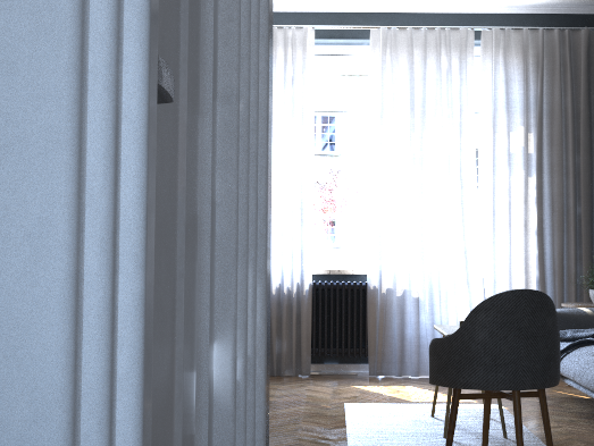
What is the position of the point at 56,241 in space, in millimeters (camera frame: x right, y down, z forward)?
(-111, 8, 470)

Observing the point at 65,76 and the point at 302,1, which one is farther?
the point at 302,1

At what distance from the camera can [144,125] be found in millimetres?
502

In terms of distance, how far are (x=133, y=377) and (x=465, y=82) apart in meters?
7.67

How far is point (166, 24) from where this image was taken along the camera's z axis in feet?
3.75

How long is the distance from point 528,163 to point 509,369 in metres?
3.69

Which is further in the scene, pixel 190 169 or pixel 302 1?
pixel 302 1

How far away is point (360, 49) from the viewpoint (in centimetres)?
839

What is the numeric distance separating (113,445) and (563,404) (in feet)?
20.8

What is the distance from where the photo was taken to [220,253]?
1409 mm

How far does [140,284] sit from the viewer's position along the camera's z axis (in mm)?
498

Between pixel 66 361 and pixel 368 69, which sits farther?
pixel 368 69

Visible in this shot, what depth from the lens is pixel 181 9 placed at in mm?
1250

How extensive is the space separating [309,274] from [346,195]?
81cm

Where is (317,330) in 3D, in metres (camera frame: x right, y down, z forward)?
(0.17, 0.87, 8.14)

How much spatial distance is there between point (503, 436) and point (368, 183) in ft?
10.2

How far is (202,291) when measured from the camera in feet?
4.44

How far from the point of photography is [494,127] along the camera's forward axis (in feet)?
26.0

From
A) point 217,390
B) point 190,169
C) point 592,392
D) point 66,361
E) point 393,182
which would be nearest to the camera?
point 66,361

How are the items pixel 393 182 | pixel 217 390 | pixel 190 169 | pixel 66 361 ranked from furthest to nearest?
pixel 393 182, pixel 217 390, pixel 190 169, pixel 66 361

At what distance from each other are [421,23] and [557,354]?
4.20 metres

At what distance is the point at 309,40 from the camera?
26.3ft

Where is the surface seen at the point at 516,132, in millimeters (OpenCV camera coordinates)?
(1743, -722, 7919)
